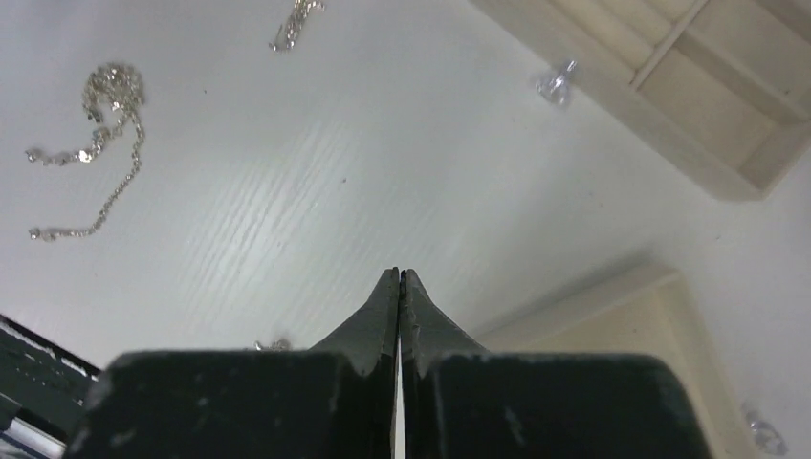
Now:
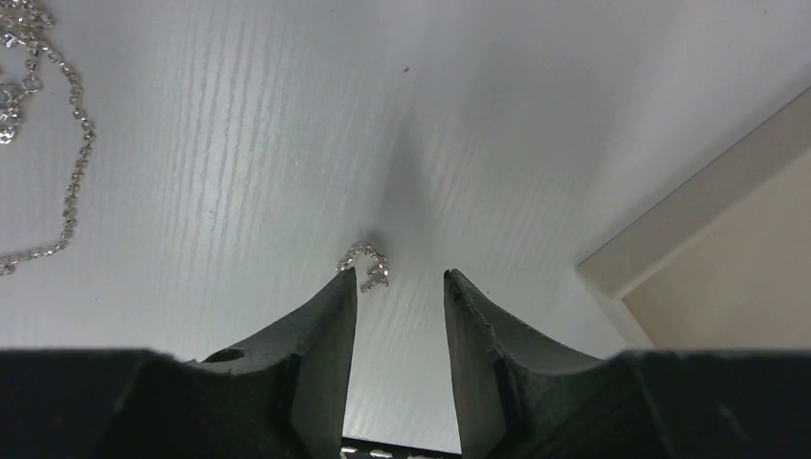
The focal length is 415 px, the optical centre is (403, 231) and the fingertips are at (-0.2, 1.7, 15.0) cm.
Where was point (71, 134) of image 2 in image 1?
[125, 165]
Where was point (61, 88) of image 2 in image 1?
[131, 138]
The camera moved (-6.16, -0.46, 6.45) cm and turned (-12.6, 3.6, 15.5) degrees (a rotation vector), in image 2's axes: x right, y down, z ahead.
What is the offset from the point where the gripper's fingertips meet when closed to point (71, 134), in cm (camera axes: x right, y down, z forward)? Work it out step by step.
Same point in image 1: (125, 165)
Lens distortion: small
With the camera's turn undone = (125, 165) rotated by (12.6, -3.6, -15.5) degrees = (52, 152)
Parallax in x = 52 - 71 = -19 px
Pixels from centre = 52 - 403 = -351 px
Depth = (focal length * move right - pixels from centre * move ahead) / parallax = (415 * (-6.16) - (-351) * 6.45) / (-19) = (-2556.4 - (-2263.95)) / (-19) = -292.45 / (-19) = 15.4 cm
Right of the camera ≈ -12.5 cm
Down from the camera ≈ -3.6 cm
From the fingertips = (right, down, depth) - fingertips = (-12.5, -3.6, 15.4) - (-0.2, 1.7, 15.0) = (-12.3, -5.3, 0.4) cm
Would closing now pinch that exact spot? no
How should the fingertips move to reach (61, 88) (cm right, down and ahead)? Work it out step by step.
Same point in image 1: (131, 138)
Lens distortion: small, but the shift is too small to rely on once the turn is undone
Estimated depth ≈ 14.5 cm
Right of the camera ≈ -12.1 cm
Down from the camera ≈ -5.0 cm
From the fingertips = (right, down, depth) - fingertips = (-12.1, -5.0, 14.5) - (-0.2, 1.7, 15.0) = (-11.9, -6.7, -0.5) cm
Would closing now pinch that exact spot? no
